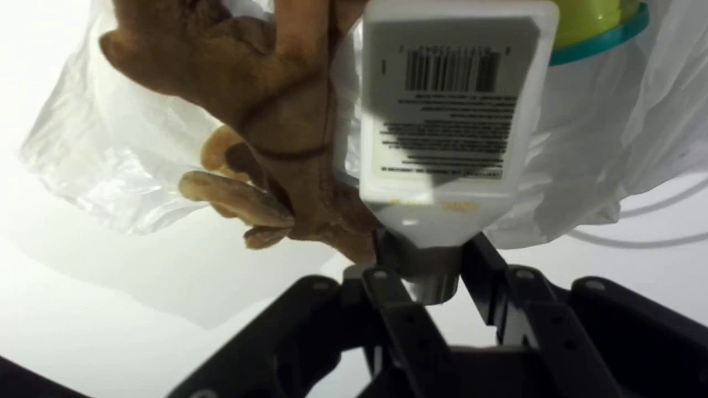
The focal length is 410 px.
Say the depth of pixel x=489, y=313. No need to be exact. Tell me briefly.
Roughly 14 centimeters.
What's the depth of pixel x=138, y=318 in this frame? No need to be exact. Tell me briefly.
I'd say 38 centimeters.
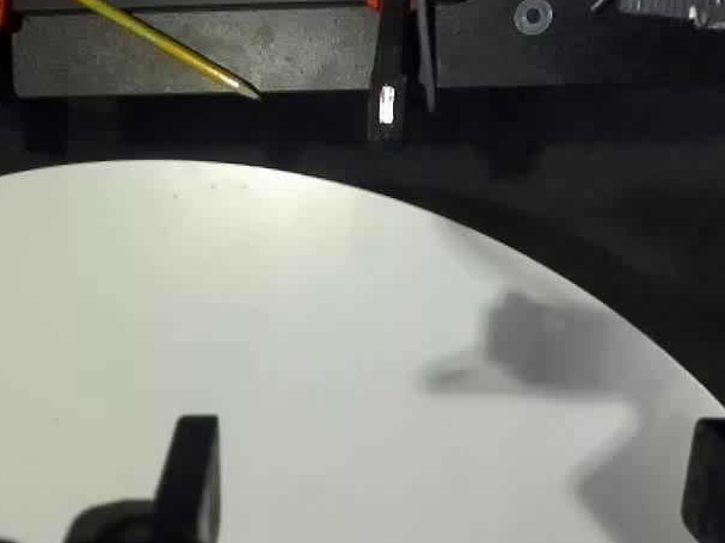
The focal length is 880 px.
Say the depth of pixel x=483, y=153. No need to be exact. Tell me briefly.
Roughly 54 centimeters.
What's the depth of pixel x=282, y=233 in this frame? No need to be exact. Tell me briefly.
I'd say 56 centimeters.
